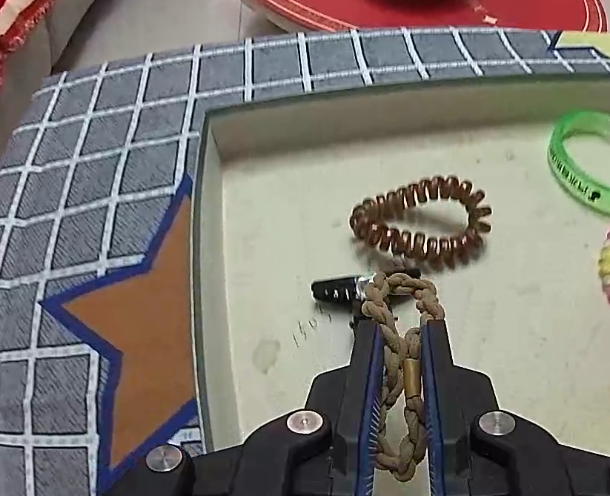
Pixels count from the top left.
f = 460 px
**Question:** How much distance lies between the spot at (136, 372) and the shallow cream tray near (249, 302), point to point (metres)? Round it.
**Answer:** approximately 0.06m

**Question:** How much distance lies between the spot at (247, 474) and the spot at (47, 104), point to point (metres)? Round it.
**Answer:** approximately 0.33m

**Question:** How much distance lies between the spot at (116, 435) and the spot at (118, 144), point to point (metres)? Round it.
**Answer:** approximately 0.18m

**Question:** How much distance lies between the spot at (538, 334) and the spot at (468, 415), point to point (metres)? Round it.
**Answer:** approximately 0.11m

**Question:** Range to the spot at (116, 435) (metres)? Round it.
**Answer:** approximately 0.17m

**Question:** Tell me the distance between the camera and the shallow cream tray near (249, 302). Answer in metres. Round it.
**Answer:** approximately 0.19m

